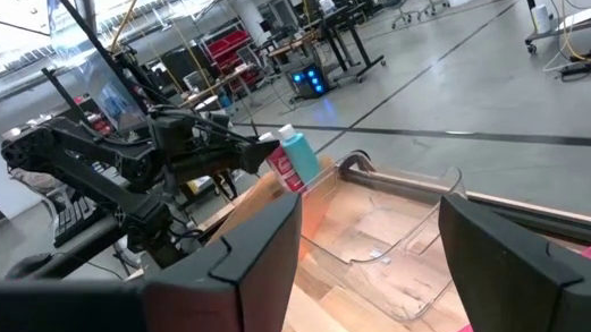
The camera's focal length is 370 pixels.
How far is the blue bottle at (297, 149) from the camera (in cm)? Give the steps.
Physical span ≈ 12.0 cm
Endpoints: (285, 125), (313, 177)
Apparent span = √((313 − 285)² + (177 − 125)²) = 59 px
Depth = focal length × physical span ÷ apparent span = 370 × 12.0 ÷ 59 = 75.3 cm
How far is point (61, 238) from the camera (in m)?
1.17
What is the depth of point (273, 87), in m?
5.99
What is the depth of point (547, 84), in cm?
262.5
